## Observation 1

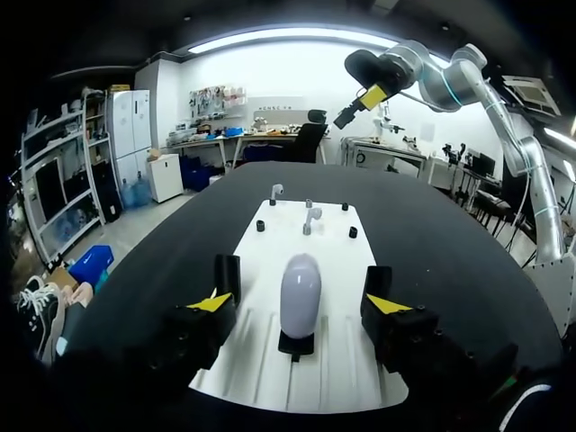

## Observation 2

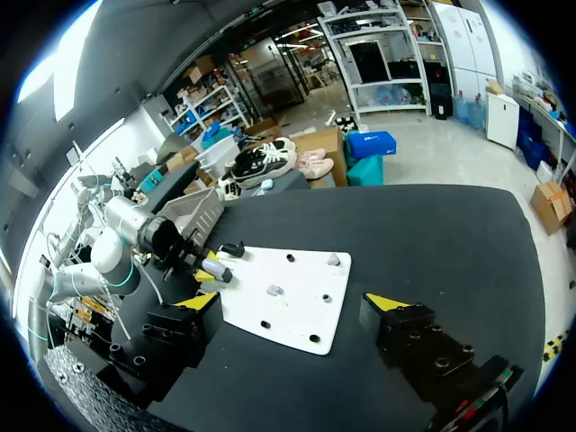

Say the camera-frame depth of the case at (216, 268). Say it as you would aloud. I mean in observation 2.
one foot
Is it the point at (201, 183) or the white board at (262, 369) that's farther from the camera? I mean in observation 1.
the point at (201, 183)
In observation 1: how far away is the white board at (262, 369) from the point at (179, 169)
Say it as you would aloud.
nine feet
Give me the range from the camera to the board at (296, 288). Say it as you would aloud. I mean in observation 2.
one foot
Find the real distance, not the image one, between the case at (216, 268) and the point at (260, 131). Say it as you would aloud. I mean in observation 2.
nine feet
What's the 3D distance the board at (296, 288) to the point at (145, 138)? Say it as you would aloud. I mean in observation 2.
eighteen feet
